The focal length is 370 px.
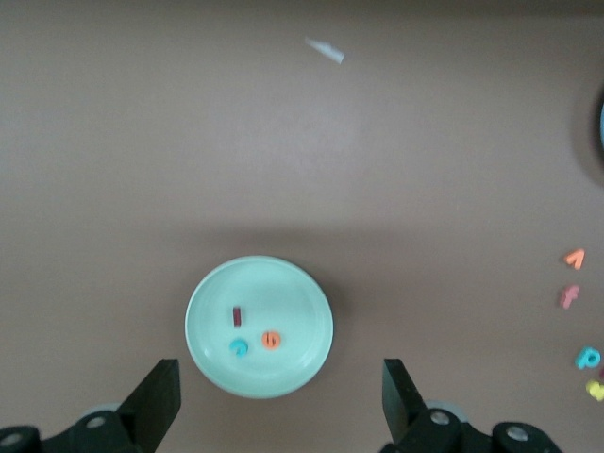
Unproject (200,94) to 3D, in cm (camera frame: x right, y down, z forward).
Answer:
(-13.5, -17.5, 47.0)

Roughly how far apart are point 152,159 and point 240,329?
0.258 metres

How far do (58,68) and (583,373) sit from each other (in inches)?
32.75

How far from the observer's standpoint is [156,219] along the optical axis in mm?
492

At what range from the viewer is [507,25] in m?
0.459

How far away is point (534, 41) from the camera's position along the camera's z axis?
1.517 feet

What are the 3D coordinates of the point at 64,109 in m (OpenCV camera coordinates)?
(-0.312, -0.157, 0.471)

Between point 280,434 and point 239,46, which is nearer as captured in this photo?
point 239,46

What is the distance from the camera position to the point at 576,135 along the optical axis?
1.573 feet

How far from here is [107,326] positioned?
51.2cm

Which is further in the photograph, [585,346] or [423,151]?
[585,346]

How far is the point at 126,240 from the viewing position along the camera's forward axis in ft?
1.625

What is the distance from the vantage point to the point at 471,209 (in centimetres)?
49.2

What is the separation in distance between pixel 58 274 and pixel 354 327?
0.418 metres

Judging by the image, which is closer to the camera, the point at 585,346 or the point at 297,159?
the point at 297,159

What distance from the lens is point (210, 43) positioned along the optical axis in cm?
46.1

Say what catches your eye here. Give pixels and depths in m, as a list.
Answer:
- green plate (283,282): 0.499 m

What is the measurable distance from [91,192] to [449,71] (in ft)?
1.631
